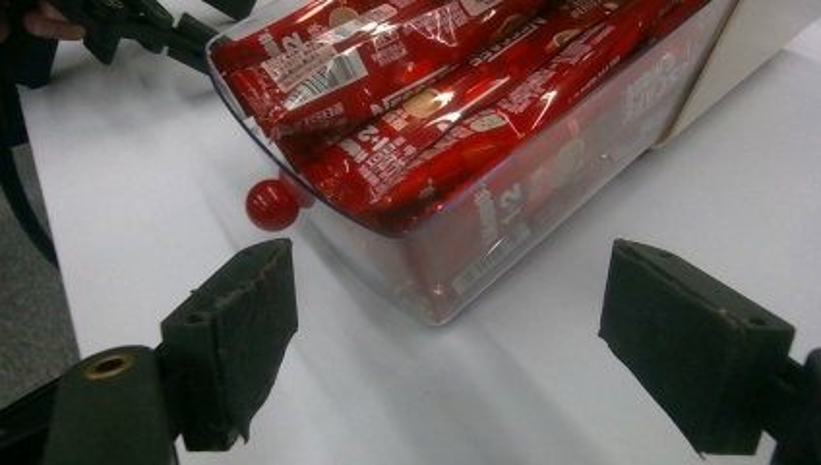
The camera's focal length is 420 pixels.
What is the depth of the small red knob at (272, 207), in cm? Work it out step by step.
Physical size ≈ 1.7 cm
Endpoints: (253, 185), (289, 226)
Apparent size = √((289 − 253)² + (226 − 185)²) = 55 px
Distance = focal length × physical size / apparent size = 420 × 1.7 / 55 = 13.0 cm
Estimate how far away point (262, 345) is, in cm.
7.7
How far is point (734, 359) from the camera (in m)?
0.062
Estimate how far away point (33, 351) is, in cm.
83.8
